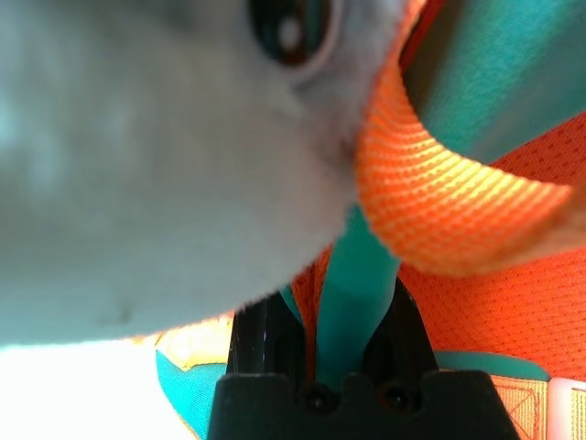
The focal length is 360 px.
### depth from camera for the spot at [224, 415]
Maybe 6 cm.

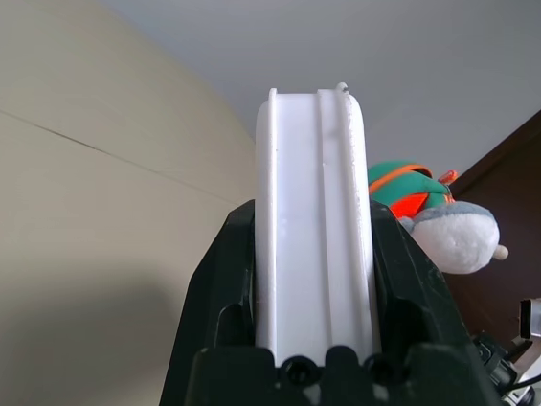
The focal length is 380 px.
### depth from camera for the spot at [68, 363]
Maybe 22 cm.

